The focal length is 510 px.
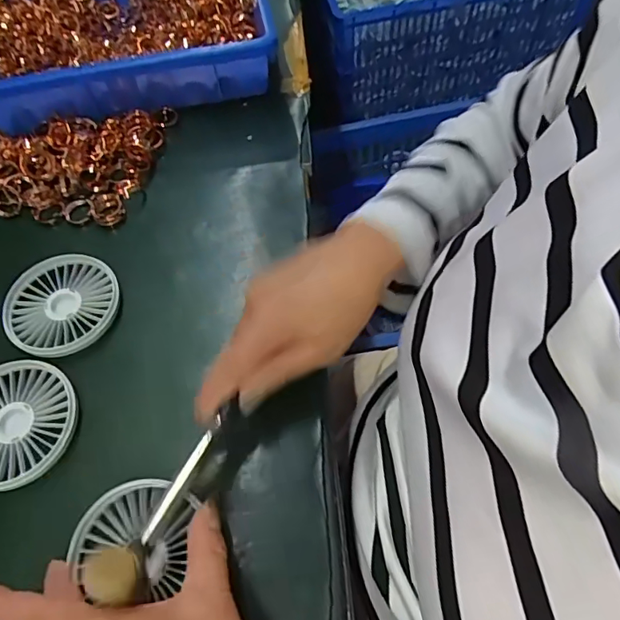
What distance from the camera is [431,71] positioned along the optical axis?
4.550ft

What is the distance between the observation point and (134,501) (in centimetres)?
30.7

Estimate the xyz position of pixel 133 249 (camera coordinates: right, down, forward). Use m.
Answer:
(-0.148, -0.050, 0.411)

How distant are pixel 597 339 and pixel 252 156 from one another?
1.187 feet

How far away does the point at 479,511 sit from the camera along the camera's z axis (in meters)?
0.215

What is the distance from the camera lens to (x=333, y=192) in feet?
3.262

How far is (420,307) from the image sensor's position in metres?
0.289

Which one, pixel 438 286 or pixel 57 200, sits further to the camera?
pixel 57 200

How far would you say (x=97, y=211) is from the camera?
42.9 cm

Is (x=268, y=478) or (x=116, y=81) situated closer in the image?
(x=268, y=478)

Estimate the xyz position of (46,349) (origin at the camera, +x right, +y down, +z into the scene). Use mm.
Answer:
(-190, 29, 351)

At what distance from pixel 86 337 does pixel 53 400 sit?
1.98 inches

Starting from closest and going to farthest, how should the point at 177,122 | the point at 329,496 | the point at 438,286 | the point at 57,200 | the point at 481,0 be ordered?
the point at 438,286 < the point at 329,496 < the point at 57,200 < the point at 177,122 < the point at 481,0

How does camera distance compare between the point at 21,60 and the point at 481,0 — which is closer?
the point at 21,60

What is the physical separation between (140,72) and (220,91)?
8.0 cm

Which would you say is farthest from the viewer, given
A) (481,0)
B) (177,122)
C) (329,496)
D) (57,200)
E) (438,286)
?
(481,0)

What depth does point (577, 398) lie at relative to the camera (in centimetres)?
18.7

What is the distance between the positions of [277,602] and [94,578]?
10.6 centimetres

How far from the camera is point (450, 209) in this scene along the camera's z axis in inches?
13.26

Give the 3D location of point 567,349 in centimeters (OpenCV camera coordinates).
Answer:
(9.3, 1.4, 19.3)

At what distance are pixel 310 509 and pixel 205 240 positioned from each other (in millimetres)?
227

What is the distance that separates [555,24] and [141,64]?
1.302 m

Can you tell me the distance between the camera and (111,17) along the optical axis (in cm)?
56.0
